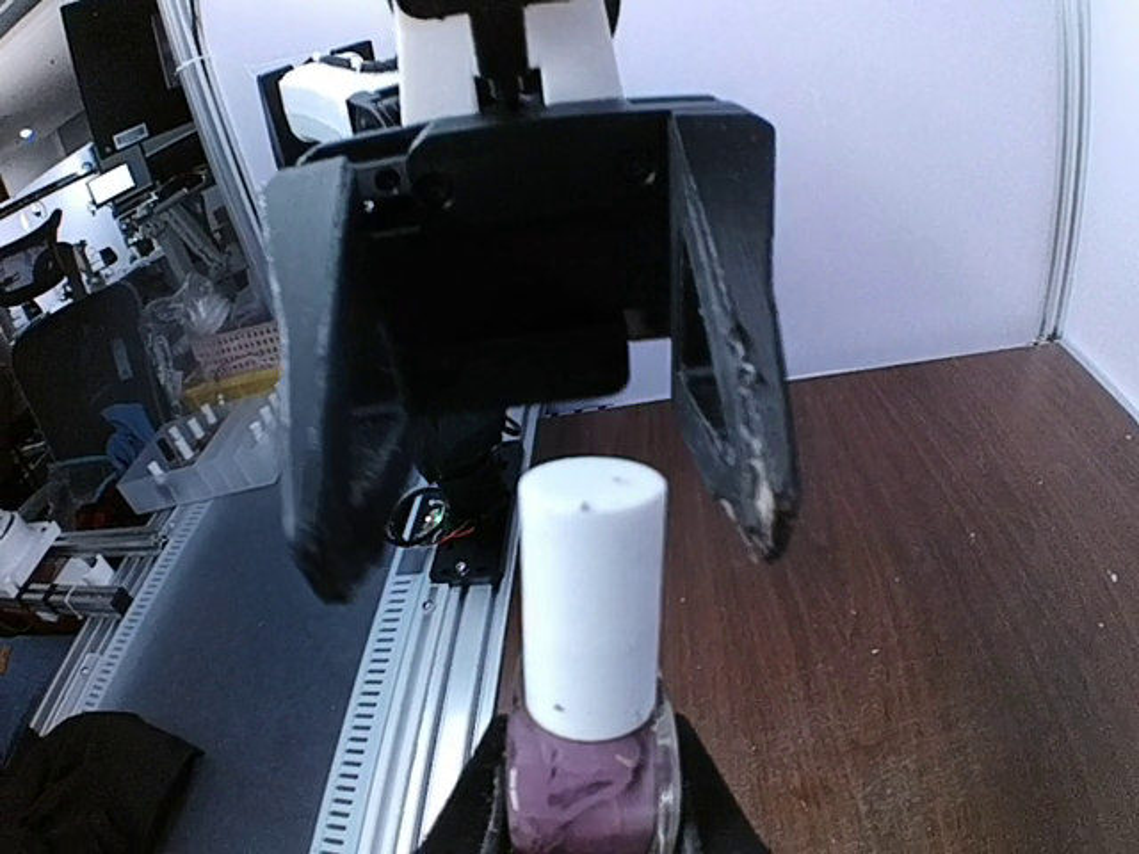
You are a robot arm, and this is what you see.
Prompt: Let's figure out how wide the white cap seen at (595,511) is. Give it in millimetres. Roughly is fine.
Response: 14 mm

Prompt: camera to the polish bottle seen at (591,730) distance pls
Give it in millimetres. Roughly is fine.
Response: 60 mm

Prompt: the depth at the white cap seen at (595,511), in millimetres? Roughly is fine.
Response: 54 mm

